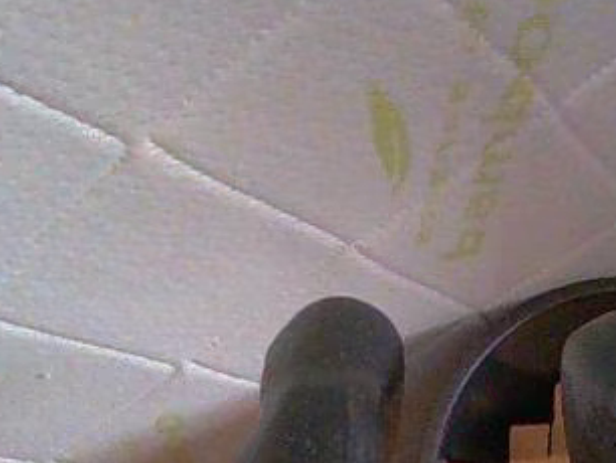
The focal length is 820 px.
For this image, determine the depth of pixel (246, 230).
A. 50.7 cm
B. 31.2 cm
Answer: B
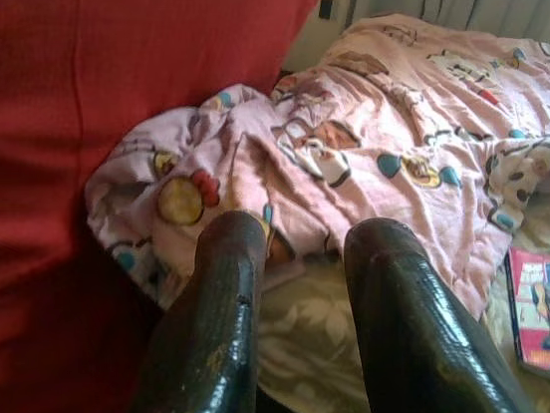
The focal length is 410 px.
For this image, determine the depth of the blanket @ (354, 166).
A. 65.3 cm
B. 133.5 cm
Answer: A
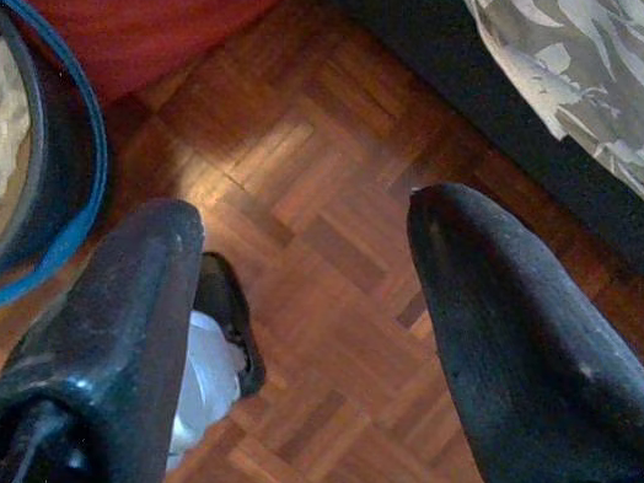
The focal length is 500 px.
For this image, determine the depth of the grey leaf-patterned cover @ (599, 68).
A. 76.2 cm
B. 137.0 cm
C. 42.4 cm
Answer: C
